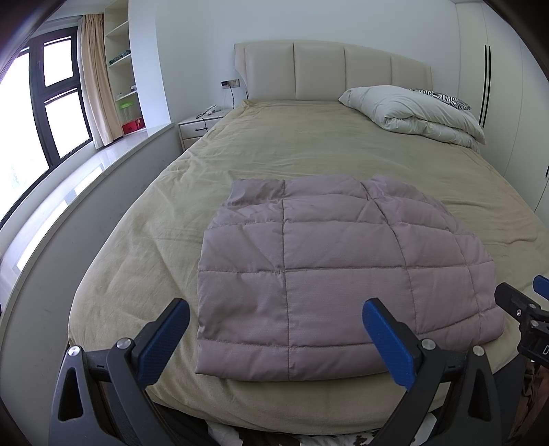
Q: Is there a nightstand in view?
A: yes
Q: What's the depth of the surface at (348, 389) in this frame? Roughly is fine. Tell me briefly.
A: 19 cm or so.
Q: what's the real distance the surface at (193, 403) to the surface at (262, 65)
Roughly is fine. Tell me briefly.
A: The distance is about 207 cm.
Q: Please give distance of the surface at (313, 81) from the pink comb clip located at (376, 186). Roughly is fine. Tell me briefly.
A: This photo doesn't show any pink comb clip.
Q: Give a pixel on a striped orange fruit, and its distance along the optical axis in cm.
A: I can't tell, because I don't see any striped orange fruit.
